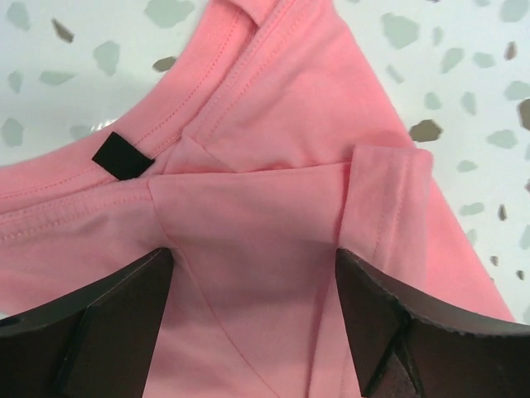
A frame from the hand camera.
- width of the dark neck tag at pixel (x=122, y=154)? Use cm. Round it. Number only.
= 2
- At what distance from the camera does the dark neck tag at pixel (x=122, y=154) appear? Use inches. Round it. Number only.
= 6
